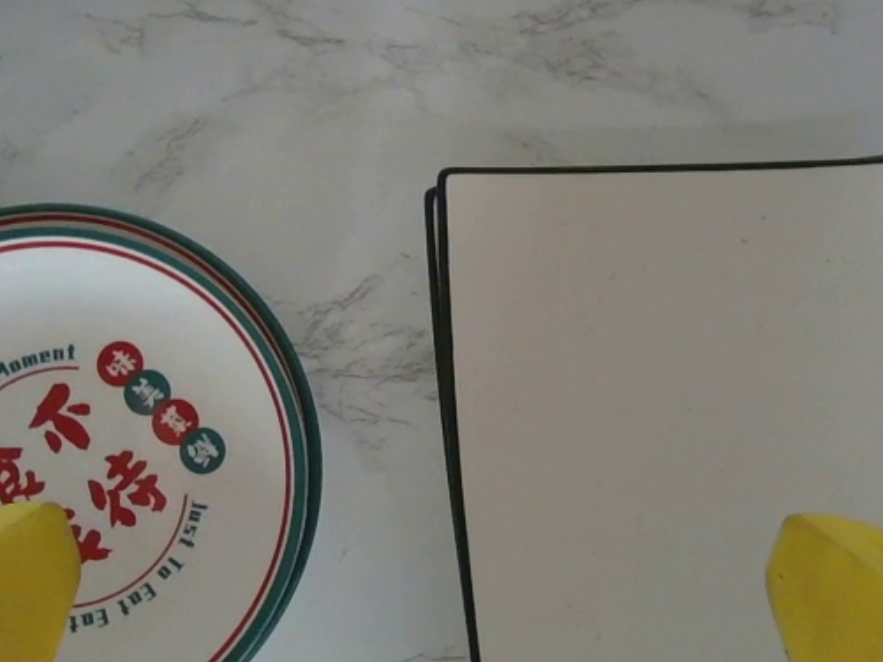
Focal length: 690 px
Measured along the approach axis, the fingertips are short of the round plate @ column 76, row 370 by 5.5 in.
To be in line with the round plate @ column 76, row 370, the fingertips should slide 5.0 in left.
